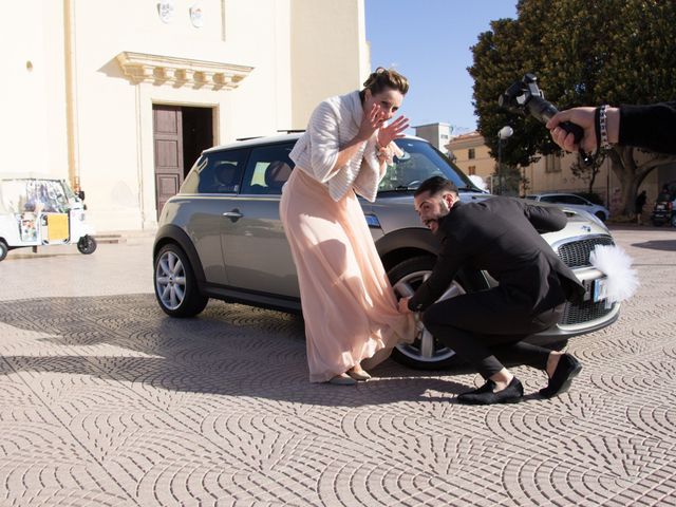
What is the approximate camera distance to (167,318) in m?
7.07

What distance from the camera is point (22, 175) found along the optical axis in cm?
1552

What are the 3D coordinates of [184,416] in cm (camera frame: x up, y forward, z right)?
(-91, 384, -86)

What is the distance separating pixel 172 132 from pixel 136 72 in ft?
9.10

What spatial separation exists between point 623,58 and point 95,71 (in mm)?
20367

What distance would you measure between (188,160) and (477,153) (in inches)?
1728

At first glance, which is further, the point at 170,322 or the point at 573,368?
the point at 170,322

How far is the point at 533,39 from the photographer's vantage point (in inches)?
1284

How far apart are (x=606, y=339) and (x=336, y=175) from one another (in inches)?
107

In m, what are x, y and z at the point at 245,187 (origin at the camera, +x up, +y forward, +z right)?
(0.59, 6.12, -0.82)

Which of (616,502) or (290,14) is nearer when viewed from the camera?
(616,502)

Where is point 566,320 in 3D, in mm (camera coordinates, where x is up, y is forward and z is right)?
(-442, 4531, 1507)

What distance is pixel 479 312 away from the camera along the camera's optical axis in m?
3.93

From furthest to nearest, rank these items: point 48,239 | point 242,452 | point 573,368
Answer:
point 48,239 > point 573,368 > point 242,452

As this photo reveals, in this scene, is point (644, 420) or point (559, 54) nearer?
point (644, 420)

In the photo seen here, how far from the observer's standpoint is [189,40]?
82.9ft

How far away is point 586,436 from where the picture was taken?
11.1 ft

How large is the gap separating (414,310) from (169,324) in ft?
10.9

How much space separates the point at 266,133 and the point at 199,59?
3974mm

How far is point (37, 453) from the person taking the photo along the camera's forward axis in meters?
3.32

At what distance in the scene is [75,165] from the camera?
74.9ft

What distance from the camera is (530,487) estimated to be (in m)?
2.83

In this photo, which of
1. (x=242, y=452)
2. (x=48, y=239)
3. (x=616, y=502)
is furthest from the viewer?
(x=48, y=239)
